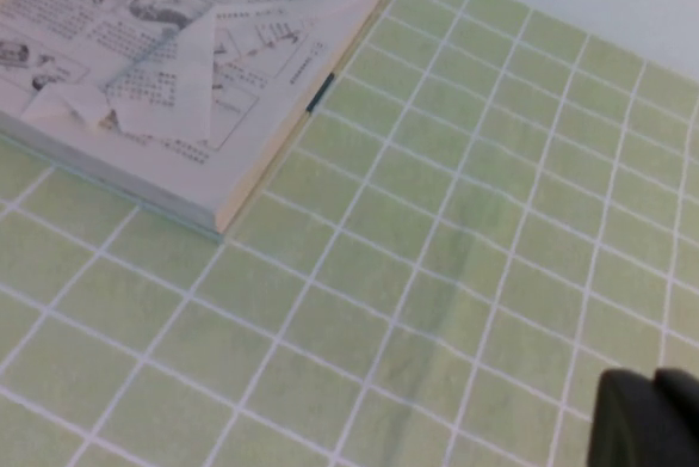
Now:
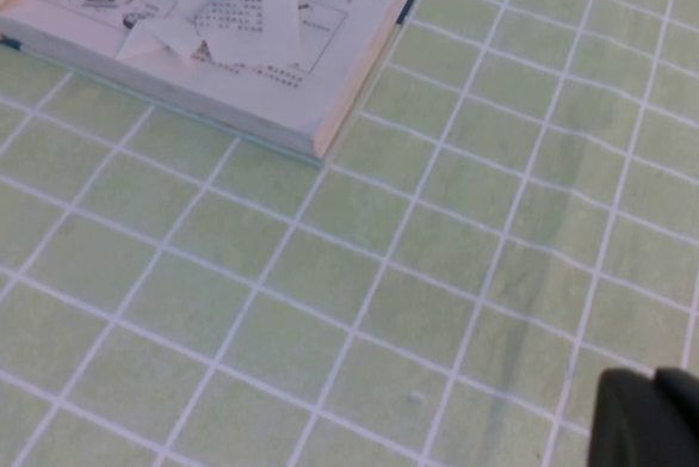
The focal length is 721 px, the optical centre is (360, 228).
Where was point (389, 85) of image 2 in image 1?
[295, 168]
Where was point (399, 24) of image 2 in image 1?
[308, 112]
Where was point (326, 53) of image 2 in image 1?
[235, 132]
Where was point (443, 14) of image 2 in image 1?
[350, 108]
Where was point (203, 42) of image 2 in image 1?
[112, 110]
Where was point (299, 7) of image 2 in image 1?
[213, 87]
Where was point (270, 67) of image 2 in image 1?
[178, 141]
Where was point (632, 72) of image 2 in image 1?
[519, 177]
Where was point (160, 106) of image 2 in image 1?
[61, 169]
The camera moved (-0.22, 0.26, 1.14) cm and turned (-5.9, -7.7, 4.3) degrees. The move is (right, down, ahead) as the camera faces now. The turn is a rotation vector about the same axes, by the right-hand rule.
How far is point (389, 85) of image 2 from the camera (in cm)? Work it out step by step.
Match in image 1: (295, 168)
Lens distortion: small
Corrected for the turn = (295, 168) rotated by (5.9, 7.7, -4.3) degrees = (385, 94)
Parallax in y = 94 - 85 = 9 px, too small to triangulate
Depth ≈ 40.3 cm
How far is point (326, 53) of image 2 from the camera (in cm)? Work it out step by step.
Match in image 1: (235, 132)
Lens distortion: small
Corrected for the turn = (235, 132) rotated by (5.9, 7.7, -4.3) degrees = (322, 63)
Parallax in y = 63 - 53 = 10 px
Pixels from centre = 63 - 228 = -165 px
Depth = (focal length * move down - pixels from centre * move ahead) / parallax = (721 * 0.26 - (-165) * 1.14) / 10 = (187.46 - (-188.1)) / 10 = 375.56 / 10 = 37.6 cm
